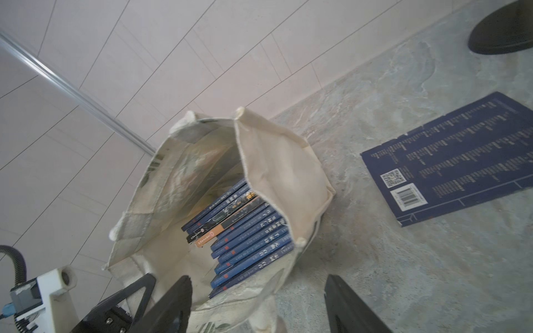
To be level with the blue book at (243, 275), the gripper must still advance 0.112m.
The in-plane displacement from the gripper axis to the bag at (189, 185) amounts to 0.103m to the left and 0.046m down.
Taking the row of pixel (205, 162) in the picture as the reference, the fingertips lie below it.
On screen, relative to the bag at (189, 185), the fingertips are lower.
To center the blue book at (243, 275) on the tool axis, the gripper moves 0.025m to the left and 0.148m down.
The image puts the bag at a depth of 0.268m.
